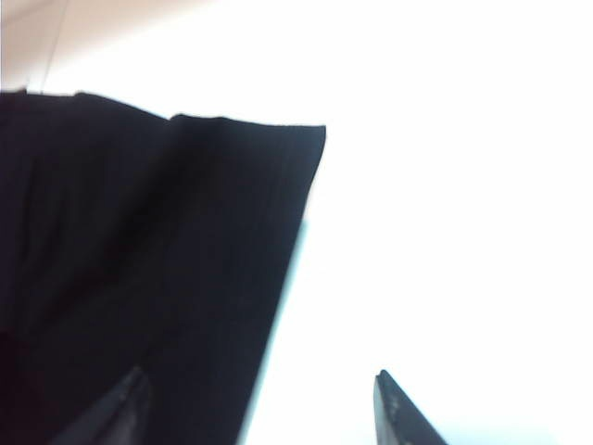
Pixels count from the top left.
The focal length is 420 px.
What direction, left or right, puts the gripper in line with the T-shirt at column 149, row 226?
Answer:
Left.
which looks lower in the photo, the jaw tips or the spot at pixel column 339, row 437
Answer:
The spot at pixel column 339, row 437.
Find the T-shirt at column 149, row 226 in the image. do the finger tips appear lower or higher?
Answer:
Lower.
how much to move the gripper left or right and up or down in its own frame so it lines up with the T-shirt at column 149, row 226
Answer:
6.3 cm to the left, 2.1 cm down.
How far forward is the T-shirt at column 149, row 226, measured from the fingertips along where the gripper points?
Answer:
9.9 cm.
